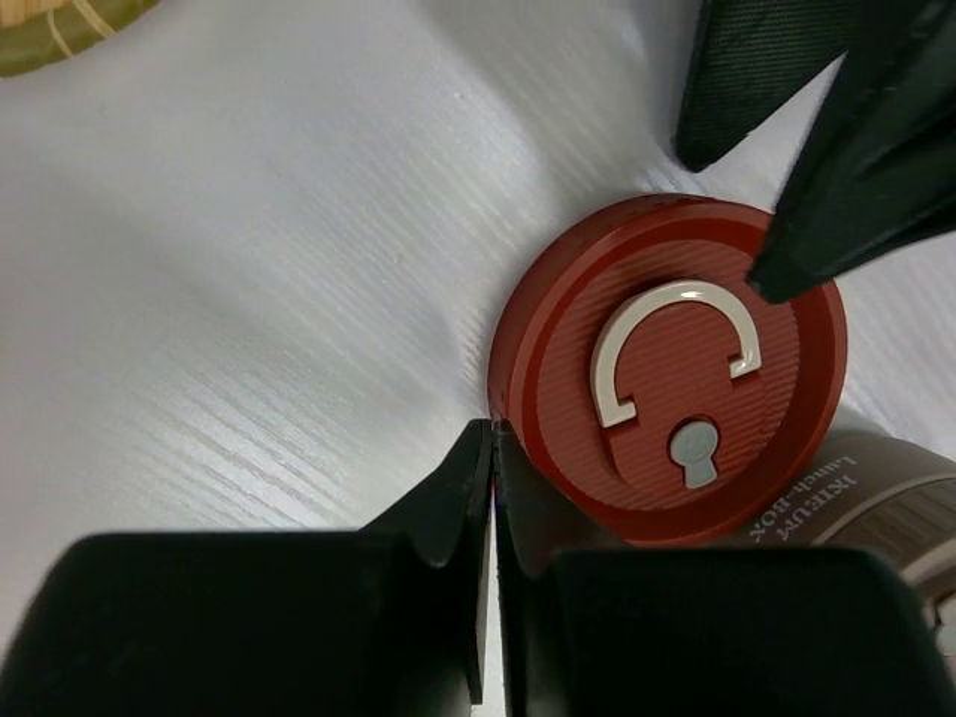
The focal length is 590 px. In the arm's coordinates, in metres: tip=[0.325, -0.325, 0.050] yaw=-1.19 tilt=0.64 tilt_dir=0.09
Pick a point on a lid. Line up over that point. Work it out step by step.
Lid: at (672, 396)
Where the gripper would land: (467, 392)
Error right in the image: about 0.061 m
Error up in the image: about -0.001 m
Image right, in the arm's axes = (cos(yaw), sin(yaw)) = (cos(-1.19), sin(-1.19)) = (0.372, -0.928)
Image up, in the arm's axes = (-sin(yaw), cos(yaw)) = (0.928, 0.372)
Move = error right * image right + error up * image up = 0.061 * (0.372, -0.928) + (-0.001) * (0.928, 0.372) = (0.022, -0.057) m
New position = tip + move = (0.325, -0.325) + (0.022, -0.057) = (0.347, -0.382) m
Length of the move = sqrt(0.022^2 + (-0.057)^2) = 0.061 m
Already lined up (within 0.02 m)? 0.061 >= 0.02, so no
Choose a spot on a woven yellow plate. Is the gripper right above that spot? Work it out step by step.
Woven yellow plate: at (41, 30)
Where the gripper would land: (467, 392)
Error right in the image: about -0.089 m
Error up in the image: about 0.093 m
Image right, in the arm's axes = (cos(yaw), sin(yaw)) = (cos(-1.19), sin(-1.19)) = (0.372, -0.928)
Image up, in the arm's axes = (-sin(yaw), cos(yaw)) = (0.928, 0.372)
Move = error right * image right + error up * image up = -0.089 * (0.372, -0.928) + 0.093 * (0.928, 0.372) = (0.053, 0.117) m
New position = tip + move = (0.325, -0.325) + (0.053, 0.117) = (0.378, -0.208) m
Length of the move = sqrt(0.053^2 + 0.117^2) = 0.128 m
Lined up (within 0.02 m)? 0.128 >= 0.02, so no
